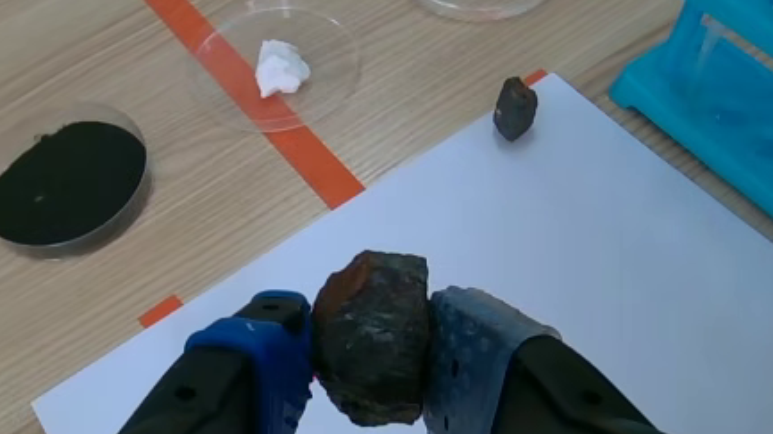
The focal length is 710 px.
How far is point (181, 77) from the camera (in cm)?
37.3
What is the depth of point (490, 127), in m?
0.337
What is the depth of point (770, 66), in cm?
33.7
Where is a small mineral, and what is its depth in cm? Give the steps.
Position in the image: (372, 309)
Endpoints: (371, 250), (371, 425)
Apparent size = 425 - 250 = 175 px
Real size ≈ 3.3 cm
Distance from the camera = focal length * real size / apparent size = 710 * 3.3 / 175 = 13.4 cm
